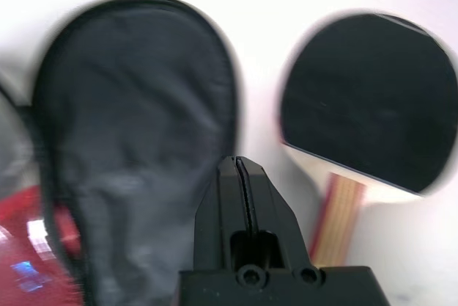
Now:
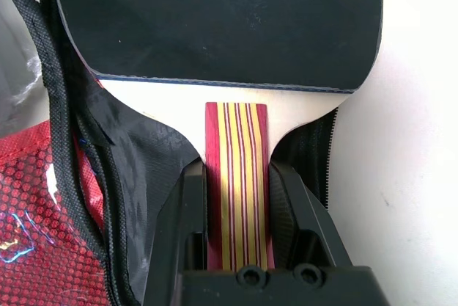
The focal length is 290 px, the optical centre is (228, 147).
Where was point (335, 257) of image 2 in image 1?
on the gripper
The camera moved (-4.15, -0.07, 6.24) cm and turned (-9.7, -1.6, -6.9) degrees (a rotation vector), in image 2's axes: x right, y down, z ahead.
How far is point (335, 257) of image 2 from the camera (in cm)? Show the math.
Same point in image 1: it moves with the camera, so can't triangulate
Estimated depth ~ 7.6 cm
